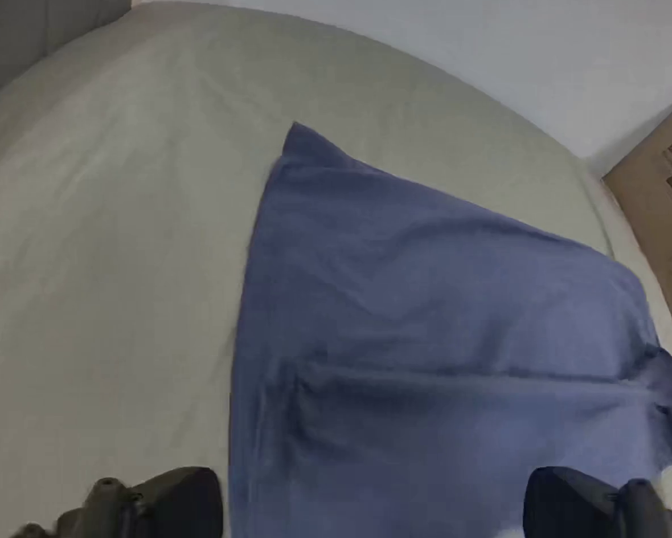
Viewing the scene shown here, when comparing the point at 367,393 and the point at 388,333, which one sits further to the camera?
the point at 388,333

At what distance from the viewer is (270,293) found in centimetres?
20.3

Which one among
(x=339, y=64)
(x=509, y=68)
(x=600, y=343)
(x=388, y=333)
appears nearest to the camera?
(x=388, y=333)

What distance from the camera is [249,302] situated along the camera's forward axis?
0.20 metres

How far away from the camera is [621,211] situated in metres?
0.74

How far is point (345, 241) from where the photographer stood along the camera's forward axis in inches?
9.70

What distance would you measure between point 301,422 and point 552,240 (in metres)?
0.37

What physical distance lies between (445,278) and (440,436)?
0.427 ft

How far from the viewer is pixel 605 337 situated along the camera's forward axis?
30.2 centimetres

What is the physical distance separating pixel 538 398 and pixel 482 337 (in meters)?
0.07

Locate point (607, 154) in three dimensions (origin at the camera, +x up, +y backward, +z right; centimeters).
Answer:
(43.1, -79.2, 87.9)

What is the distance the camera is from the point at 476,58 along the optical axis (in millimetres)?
673

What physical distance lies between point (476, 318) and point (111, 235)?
0.28m

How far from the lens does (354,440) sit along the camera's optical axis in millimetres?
165

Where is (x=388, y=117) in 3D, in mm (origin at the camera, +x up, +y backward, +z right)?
(204, -402, 64)

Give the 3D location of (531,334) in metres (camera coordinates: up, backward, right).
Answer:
(-0.056, -0.257, 0.180)

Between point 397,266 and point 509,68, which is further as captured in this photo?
point 509,68

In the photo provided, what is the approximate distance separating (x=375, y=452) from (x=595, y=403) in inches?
9.96

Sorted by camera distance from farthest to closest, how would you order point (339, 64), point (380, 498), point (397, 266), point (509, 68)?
point (509, 68)
point (339, 64)
point (397, 266)
point (380, 498)

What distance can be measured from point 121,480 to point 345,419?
0.13 meters

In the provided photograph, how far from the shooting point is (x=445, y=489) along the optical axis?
0.16 m

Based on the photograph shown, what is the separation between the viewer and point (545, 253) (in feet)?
1.08
